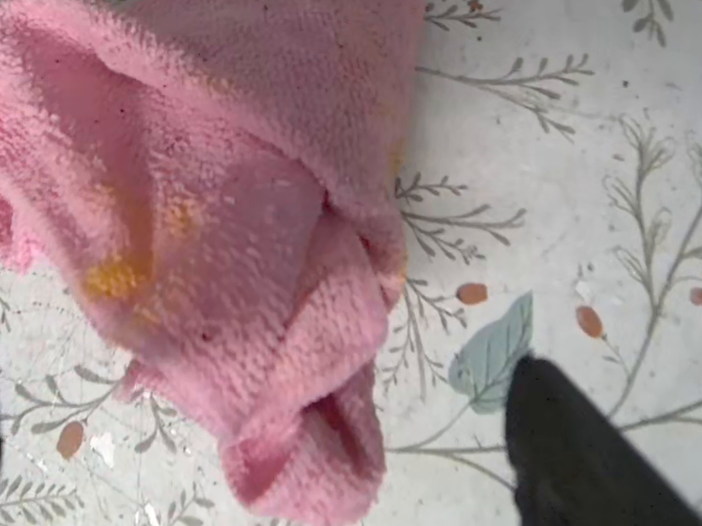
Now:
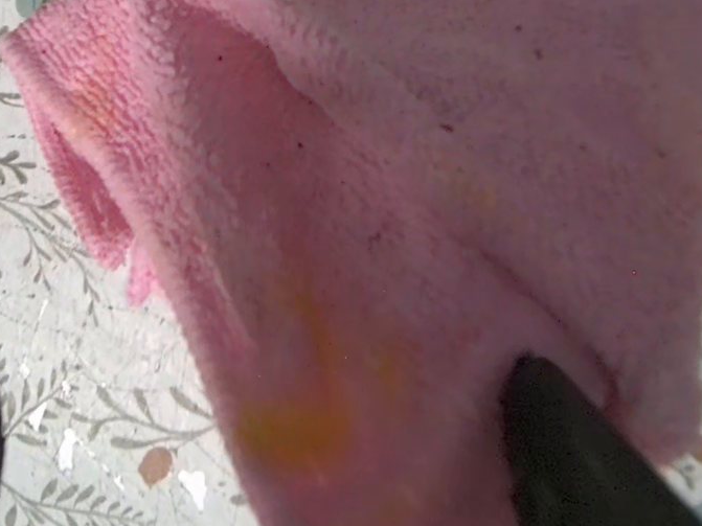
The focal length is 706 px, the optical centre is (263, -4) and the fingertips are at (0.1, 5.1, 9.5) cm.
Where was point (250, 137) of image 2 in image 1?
[82, 105]
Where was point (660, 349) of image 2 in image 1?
[346, 153]
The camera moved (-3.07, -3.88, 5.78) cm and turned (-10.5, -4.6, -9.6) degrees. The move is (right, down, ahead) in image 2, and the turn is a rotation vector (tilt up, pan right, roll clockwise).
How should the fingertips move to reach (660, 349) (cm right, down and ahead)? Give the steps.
In image 1: (346, 153)
Lens distortion: small
With the camera's turn undone = (346, 153) rotated by (10.5, 4.6, 9.6) degrees = (385, 39)
Disparity in y = 39 − 349 = -310 px
Pixels from centre = 39 − (-4) = 43 px
Depth = (focal length × move down − pixels from centre × move ahead) / disparity = (706 × (-3.88) − 43 × 5.78) / (-310) = (-2739.28 − 248.54) / (-310) = -2987.82 / (-310) = 9.6 cm
Right of the camera ≈ 5.5 cm
Down from the camera ≈ 4.5 cm
From the fingertips = (right, down, depth) − fingertips = (5.5, 4.5, 9.6) − (0.1, 5.1, 9.5) = (5.4, -0.6, 0.1) cm
Between the fingers? no
